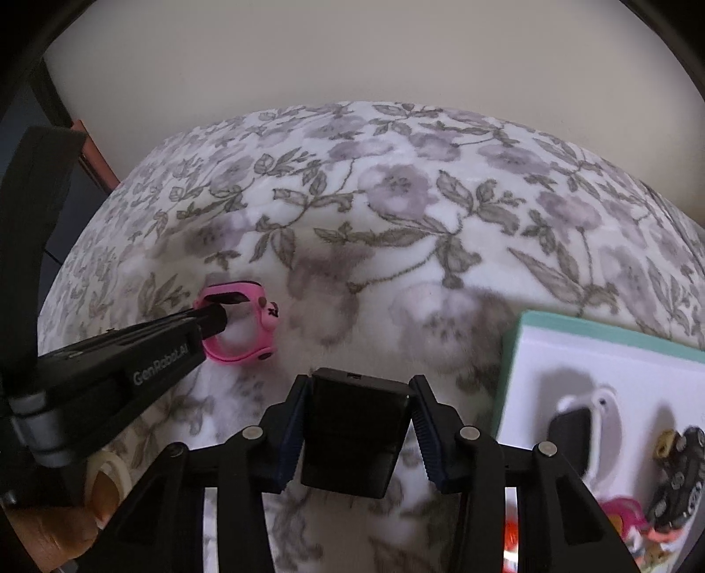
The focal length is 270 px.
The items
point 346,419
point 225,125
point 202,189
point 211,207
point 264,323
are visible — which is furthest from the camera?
point 225,125

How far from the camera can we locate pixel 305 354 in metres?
0.153

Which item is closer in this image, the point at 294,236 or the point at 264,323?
the point at 264,323

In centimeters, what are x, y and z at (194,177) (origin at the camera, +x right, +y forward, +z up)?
(-22.7, 29.5, 18.6)

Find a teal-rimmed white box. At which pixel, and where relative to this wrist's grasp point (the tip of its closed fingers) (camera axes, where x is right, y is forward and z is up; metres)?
(573, 348), offset (0.124, -0.010, 0.015)

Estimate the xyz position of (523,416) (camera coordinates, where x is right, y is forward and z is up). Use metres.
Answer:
(0.086, 0.114, -0.055)

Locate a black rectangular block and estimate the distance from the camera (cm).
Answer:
(357, 423), 9.2 cm

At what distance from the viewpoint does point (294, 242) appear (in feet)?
0.618

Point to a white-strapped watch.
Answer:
(582, 419)

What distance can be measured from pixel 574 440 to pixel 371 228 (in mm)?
178

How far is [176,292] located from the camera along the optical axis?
19.6 cm

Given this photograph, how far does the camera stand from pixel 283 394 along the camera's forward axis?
145mm

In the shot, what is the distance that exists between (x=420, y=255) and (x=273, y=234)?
0.369ft

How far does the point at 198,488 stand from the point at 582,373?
18.6 centimetres

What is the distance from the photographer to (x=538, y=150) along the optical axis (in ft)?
0.686

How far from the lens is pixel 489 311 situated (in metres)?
0.145

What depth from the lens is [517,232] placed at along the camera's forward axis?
0.543 feet

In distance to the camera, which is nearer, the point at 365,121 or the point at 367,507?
the point at 367,507

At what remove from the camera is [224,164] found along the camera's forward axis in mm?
287

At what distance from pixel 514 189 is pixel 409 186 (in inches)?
3.61
